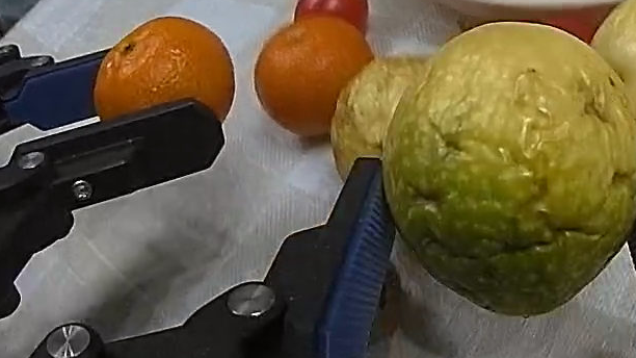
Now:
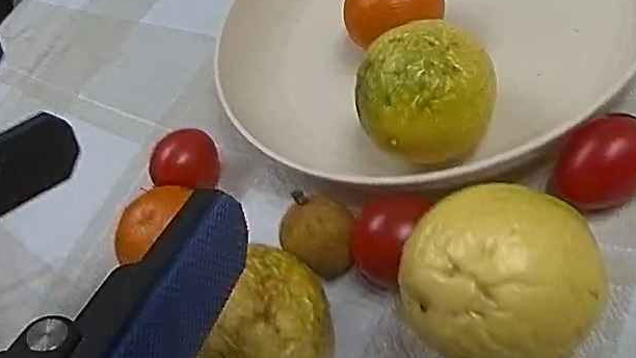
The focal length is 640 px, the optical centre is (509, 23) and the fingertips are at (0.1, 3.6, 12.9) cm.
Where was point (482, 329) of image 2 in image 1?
out of view
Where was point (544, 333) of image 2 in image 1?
out of view
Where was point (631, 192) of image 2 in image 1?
out of view
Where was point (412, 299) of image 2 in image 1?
[609, 69]
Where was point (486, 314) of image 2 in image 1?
out of view
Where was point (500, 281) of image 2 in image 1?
out of view
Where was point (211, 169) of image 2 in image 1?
[362, 15]
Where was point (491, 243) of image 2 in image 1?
out of view
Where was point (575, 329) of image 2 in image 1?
out of view
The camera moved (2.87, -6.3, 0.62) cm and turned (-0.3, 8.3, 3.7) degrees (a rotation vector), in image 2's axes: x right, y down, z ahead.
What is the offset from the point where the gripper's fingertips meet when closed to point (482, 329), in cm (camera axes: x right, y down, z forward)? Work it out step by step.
Same point in image 1: out of view, so can't triangulate
Depth ≈ 15.3 cm
Right of the camera ≈ -0.7 cm
Down from the camera ≈ 8.0 cm
From the fingertips = (right, down, depth) - fingertips = (-0.7, 8.0, 15.3) - (0.1, 3.6, 12.9) = (-0.8, 4.4, 2.4) cm
Between the fingers? no
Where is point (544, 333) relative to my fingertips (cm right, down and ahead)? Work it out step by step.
Same point in image 1: out of view, so can't triangulate
Depth ≈ 15.6 cm
Right of the camera ≈ 0.9 cm
Down from the camera ≈ 8.3 cm
From the fingertips = (right, down, depth) - fingertips = (0.9, 8.3, 15.6) - (0.1, 3.6, 12.9) = (0.8, 4.7, 2.7) cm
Between the fingers? no
